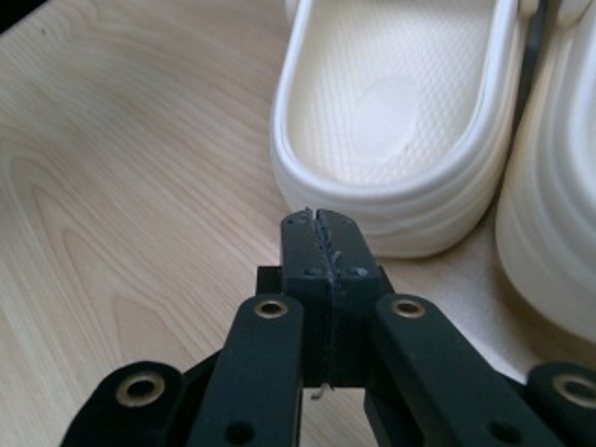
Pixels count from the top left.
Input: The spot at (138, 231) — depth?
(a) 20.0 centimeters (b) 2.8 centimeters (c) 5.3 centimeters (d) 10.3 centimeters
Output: (a) 20.0 centimeters
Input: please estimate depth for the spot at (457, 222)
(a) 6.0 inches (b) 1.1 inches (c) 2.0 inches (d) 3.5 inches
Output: (a) 6.0 inches
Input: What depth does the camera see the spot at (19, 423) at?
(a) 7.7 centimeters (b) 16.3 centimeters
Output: (b) 16.3 centimeters
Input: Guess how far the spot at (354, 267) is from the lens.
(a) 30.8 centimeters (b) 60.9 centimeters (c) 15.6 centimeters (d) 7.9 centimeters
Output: (d) 7.9 centimeters
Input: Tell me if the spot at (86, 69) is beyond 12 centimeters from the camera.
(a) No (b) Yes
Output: (b) Yes
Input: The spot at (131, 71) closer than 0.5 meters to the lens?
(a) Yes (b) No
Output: (a) Yes
